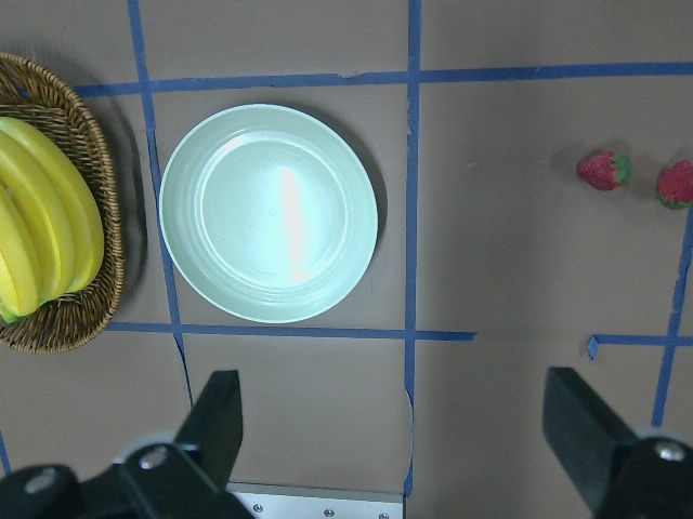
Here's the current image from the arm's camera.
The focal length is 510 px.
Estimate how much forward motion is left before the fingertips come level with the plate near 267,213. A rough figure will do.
32 cm

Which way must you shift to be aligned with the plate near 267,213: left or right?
Left

